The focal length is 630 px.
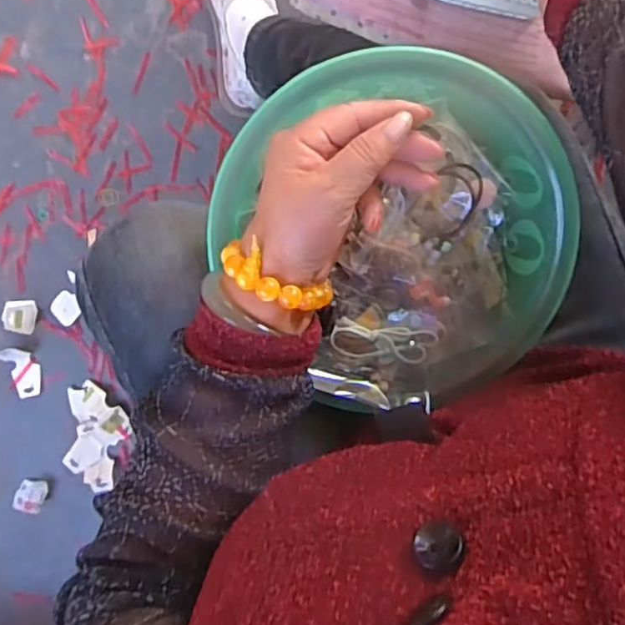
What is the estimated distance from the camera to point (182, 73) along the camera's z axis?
837mm

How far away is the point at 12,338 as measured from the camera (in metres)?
0.92

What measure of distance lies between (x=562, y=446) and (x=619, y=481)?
35mm

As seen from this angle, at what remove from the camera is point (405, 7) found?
53.7cm

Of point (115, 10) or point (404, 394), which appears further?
point (115, 10)

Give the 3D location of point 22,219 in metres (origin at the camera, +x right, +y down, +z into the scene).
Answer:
(-0.411, -0.133, 0.881)

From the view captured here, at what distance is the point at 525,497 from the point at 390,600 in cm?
7.3

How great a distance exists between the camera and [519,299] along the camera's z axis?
43.9 cm

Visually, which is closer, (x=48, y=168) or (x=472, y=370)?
(x=472, y=370)

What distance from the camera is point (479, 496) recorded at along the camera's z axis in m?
0.29

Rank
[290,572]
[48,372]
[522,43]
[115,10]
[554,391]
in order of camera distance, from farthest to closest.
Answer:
1. [48,372]
2. [115,10]
3. [522,43]
4. [554,391]
5. [290,572]

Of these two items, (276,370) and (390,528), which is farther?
(276,370)

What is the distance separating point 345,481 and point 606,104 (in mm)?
261

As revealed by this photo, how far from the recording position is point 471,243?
1.485 ft

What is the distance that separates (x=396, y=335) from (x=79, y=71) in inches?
26.09

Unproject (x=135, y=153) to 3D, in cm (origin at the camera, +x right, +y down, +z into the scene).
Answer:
(-24.6, -22.2, 85.8)

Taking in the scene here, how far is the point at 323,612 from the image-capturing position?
275mm

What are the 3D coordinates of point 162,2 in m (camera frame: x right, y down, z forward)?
(-0.204, -0.421, 0.827)

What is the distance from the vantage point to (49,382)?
0.92 m

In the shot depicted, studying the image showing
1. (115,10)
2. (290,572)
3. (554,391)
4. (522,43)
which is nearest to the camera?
(290,572)

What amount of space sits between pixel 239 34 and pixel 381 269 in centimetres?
42.8

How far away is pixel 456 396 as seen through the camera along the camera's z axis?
1.448 ft

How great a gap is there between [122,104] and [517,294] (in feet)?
2.08
